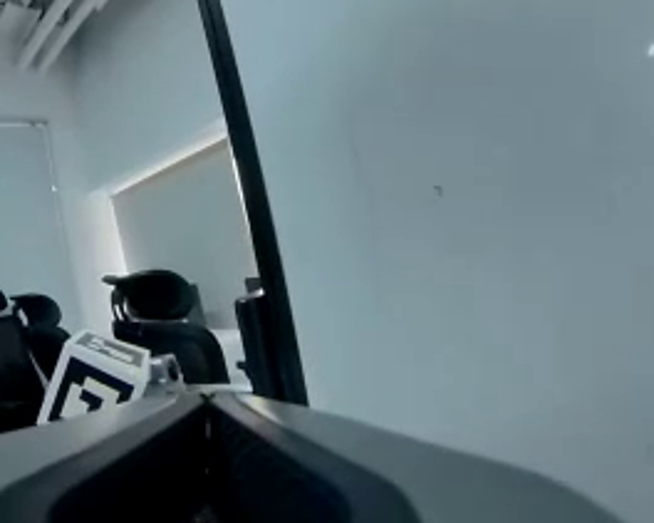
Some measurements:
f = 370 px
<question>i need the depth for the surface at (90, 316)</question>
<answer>2.233m.</answer>
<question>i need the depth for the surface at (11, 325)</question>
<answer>1.647m.</answer>
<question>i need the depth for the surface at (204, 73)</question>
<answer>1.697m.</answer>
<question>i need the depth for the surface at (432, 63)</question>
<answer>0.215m.</answer>
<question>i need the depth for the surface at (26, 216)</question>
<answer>1.872m.</answer>
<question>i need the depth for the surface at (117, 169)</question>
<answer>2.120m.</answer>
